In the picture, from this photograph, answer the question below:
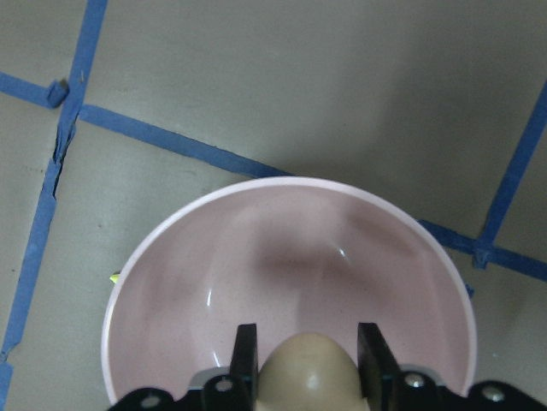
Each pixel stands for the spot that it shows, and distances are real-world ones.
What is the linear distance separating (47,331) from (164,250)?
118 millimetres

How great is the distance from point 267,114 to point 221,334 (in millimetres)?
122

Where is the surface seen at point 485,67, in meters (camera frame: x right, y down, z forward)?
(0.109, -0.073, 0.206)

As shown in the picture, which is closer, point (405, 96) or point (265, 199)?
point (265, 199)

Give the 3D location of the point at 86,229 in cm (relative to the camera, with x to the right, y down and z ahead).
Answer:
(-10.6, 1.3, 22.2)

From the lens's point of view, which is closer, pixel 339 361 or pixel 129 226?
pixel 339 361

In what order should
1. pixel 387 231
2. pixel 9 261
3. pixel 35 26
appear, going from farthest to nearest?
pixel 9 261 → pixel 35 26 → pixel 387 231

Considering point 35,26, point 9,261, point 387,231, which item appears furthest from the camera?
point 9,261

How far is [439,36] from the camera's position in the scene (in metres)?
0.203

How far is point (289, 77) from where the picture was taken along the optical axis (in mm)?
207

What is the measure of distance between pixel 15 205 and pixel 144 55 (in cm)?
11.0

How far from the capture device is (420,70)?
0.206 metres

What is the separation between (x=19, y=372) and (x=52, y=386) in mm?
21

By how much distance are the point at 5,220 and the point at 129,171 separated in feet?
0.250

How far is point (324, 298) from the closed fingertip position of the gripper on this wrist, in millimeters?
58

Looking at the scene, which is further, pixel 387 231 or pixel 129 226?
pixel 129 226

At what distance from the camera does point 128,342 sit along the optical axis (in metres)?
0.170

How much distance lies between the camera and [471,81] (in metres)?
0.207

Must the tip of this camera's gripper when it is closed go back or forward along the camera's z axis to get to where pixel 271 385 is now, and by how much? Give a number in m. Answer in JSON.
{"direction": "back", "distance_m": 0.019}

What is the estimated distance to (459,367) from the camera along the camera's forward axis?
0.163 m

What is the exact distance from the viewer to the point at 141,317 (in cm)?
17.8

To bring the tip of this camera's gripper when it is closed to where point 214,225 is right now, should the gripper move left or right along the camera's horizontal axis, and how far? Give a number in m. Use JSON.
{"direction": "left", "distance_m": 0.042}

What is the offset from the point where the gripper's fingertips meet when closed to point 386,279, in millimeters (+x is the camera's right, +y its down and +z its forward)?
(42, -22, 35)

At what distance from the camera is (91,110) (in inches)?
8.29

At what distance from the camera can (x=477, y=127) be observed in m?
0.211

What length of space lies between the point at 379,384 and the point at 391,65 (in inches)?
6.12

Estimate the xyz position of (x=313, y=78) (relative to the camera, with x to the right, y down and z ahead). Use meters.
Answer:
(0.020, -0.067, 0.207)
